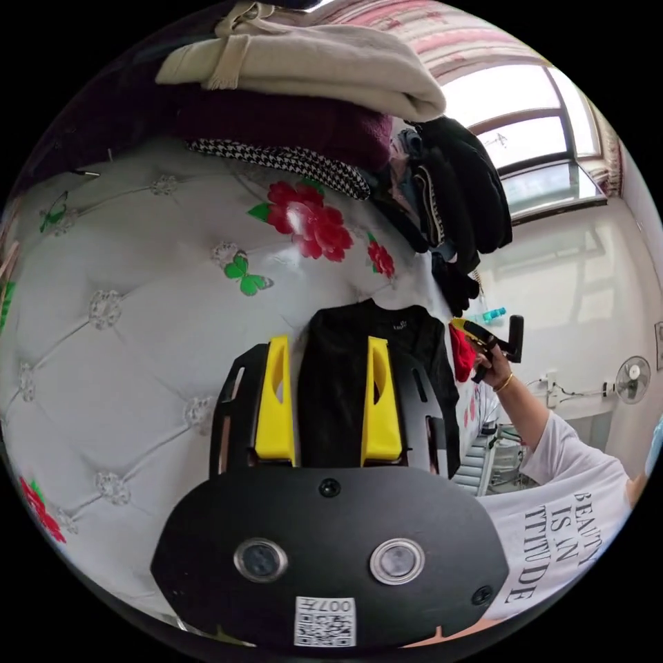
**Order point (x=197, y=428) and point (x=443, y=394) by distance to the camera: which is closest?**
Point (x=197, y=428), I think.

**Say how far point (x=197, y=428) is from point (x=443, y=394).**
About 0.477 m.

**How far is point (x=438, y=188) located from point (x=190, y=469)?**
The distance is about 0.467 m.

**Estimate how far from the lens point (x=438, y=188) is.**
Roughly 0.236 m.

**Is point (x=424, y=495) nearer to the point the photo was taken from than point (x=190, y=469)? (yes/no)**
Yes.

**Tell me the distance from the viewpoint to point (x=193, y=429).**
It's 0.118 m away.

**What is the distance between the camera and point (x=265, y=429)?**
0.066 m from the camera.

